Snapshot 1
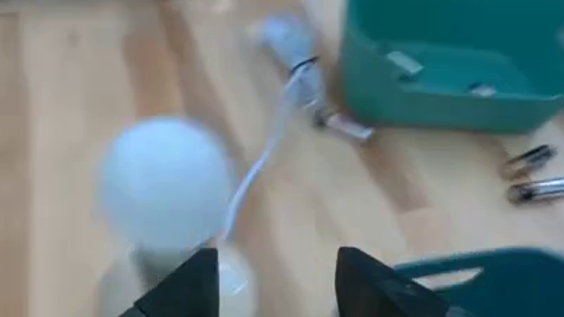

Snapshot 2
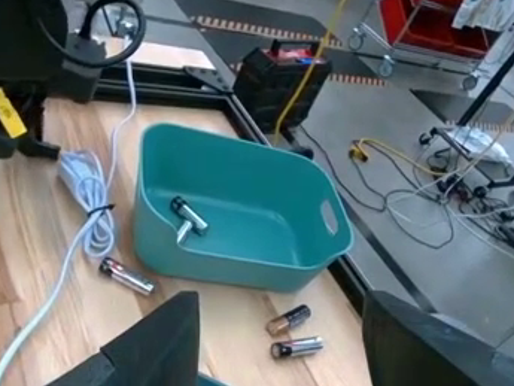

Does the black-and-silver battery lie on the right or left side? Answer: left
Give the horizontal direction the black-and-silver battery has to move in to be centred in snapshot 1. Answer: left
